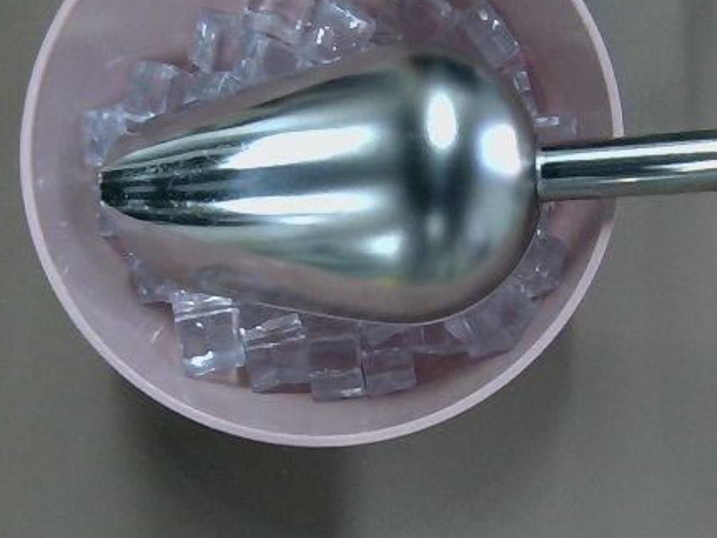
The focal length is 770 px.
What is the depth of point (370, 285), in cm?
25.1
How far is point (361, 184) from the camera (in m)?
0.240
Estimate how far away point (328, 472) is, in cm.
34.6
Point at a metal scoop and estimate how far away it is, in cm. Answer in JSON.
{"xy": [370, 187], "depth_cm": 23.9}
